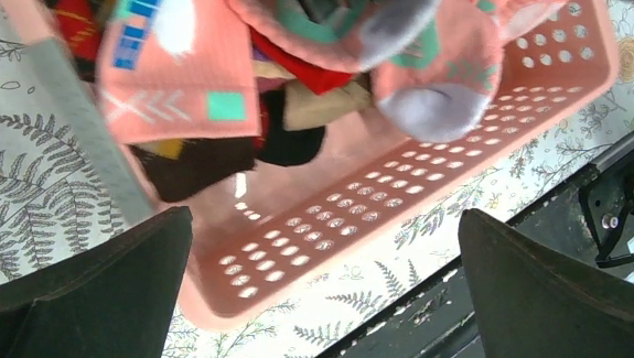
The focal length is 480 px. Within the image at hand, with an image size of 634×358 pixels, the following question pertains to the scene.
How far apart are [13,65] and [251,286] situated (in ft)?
0.555

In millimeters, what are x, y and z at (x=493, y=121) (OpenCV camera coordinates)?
(114, -37, 300)

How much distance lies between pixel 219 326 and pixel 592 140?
360 mm

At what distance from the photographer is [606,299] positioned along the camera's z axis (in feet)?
0.255

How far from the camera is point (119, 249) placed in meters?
0.107

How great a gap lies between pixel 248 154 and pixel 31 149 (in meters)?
0.115

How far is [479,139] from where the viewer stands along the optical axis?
28.9 cm

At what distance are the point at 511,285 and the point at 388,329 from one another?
259 millimetres

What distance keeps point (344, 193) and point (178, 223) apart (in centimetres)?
16.9

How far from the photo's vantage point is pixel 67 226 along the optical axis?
267 millimetres

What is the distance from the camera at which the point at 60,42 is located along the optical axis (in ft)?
0.600

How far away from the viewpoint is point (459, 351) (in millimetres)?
375

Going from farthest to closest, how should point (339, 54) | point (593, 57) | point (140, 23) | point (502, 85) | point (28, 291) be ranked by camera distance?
point (502, 85)
point (593, 57)
point (339, 54)
point (140, 23)
point (28, 291)

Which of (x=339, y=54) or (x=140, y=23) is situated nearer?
(x=140, y=23)

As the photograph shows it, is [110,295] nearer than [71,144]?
Yes

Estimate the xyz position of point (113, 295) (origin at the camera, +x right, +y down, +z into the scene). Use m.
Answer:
(-0.041, 0.024, 0.099)

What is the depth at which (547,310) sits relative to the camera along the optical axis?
0.090 metres

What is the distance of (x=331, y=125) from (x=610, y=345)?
248 mm

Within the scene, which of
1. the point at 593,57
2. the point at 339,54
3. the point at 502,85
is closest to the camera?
the point at 339,54

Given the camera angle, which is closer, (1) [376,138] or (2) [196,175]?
(2) [196,175]

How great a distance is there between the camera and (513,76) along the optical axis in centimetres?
34.2

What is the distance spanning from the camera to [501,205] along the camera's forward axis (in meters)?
0.378

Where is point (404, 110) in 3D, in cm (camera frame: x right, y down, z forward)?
(5.4, -4.2, 28.9)
